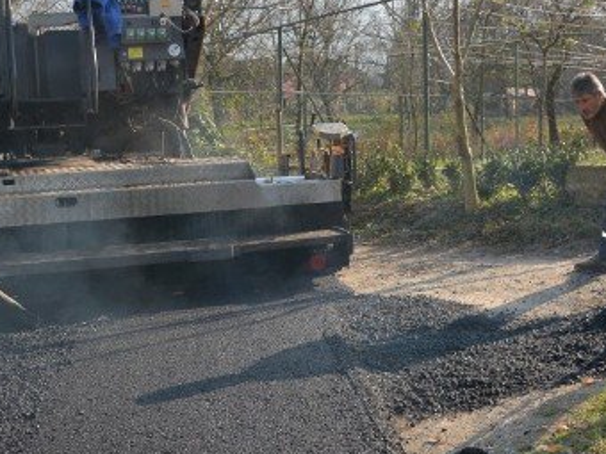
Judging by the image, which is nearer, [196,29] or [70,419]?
[70,419]

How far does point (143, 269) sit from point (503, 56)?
10029 millimetres

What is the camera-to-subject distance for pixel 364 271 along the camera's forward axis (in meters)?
7.69

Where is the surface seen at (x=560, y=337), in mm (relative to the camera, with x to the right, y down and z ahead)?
(1332, 569, 5158)

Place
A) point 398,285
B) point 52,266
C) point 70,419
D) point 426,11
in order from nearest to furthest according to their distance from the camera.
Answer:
point 70,419 < point 52,266 < point 398,285 < point 426,11

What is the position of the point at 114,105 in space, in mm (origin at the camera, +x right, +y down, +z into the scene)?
(-1367, -881, 7090)

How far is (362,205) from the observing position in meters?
10.4

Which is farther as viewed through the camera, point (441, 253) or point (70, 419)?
point (441, 253)

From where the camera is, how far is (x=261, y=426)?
4061 mm

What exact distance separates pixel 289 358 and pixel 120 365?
850 millimetres

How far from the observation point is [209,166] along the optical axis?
6.51 metres

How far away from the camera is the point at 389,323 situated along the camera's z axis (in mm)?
5644

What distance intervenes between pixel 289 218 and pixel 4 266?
190 centimetres

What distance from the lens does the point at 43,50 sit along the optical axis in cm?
680

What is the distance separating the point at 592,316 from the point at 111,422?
9.14ft

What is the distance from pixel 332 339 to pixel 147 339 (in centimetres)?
102

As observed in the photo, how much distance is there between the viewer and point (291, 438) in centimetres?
393

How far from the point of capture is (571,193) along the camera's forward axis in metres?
8.60

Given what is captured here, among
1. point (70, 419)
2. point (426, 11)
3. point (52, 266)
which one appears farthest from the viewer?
point (426, 11)

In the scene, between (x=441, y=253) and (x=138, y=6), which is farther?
(x=441, y=253)

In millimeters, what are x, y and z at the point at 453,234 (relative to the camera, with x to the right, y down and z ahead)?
(1334, 60, 8762)

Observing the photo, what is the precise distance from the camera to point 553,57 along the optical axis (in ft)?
46.1

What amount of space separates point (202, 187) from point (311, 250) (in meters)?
0.92
